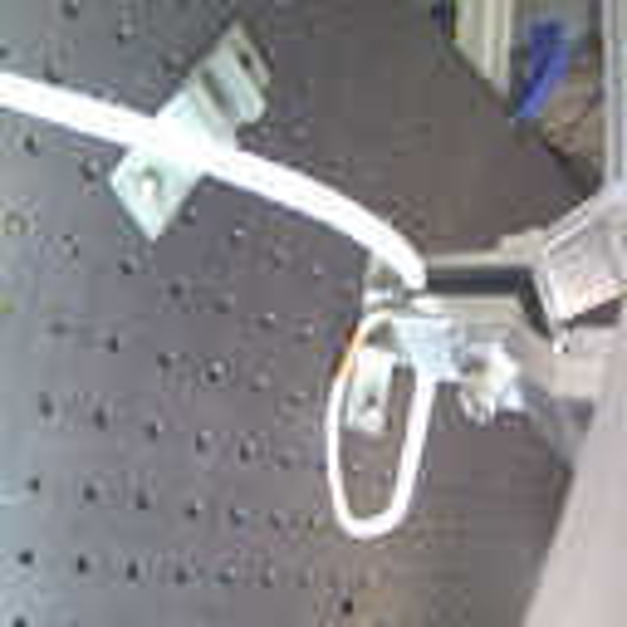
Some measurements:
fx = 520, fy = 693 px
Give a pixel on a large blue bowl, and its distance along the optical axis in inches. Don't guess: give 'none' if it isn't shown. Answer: none
Checking: how far is the spot at pixel (134,164) from my camera right now (inches)? Just the number. Answer: 8.6
Is the gap between the camera and the slanted bracket at (203,105) smaller than 10 inches? (Y/N)
Don't guess: give 'none' if it isn't shown. Answer: Y
